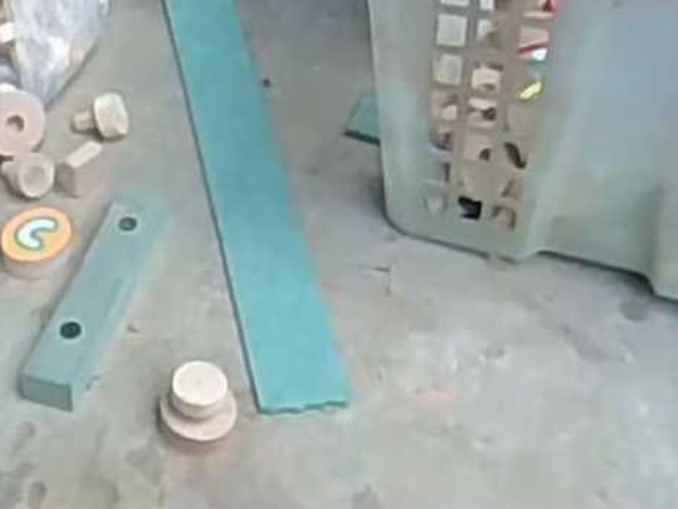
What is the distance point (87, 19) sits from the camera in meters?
0.55

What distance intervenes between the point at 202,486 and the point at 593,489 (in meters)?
0.14

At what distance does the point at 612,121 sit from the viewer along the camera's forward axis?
45.2 cm

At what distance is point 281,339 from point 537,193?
0.381 ft

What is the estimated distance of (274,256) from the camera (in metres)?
0.50

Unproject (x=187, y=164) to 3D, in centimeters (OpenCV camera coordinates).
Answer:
(-6.9, -4.1, 53.7)

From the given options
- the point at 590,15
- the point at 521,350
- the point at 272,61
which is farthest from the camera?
the point at 272,61

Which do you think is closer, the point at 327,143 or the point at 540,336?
the point at 540,336

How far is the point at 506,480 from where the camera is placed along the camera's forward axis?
1.428ft

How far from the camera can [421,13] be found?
0.43 m

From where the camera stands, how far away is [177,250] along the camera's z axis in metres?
0.50

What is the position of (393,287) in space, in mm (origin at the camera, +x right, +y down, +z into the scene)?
(22, 14, 494)

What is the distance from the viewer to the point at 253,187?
1.718ft

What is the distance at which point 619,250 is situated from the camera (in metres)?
0.50

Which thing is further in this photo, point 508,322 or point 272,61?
point 272,61

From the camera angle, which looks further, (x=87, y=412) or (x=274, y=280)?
(x=274, y=280)

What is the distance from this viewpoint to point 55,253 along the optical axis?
476 mm

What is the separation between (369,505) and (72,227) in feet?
0.56

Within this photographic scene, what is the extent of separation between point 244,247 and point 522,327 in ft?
0.39

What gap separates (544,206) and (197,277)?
144 millimetres

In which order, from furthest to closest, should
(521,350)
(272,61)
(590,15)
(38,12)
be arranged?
(272,61), (38,12), (521,350), (590,15)

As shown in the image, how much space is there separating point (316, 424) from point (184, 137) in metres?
0.17

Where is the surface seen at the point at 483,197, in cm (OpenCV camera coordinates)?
(5.8, -2.3, 48.8)
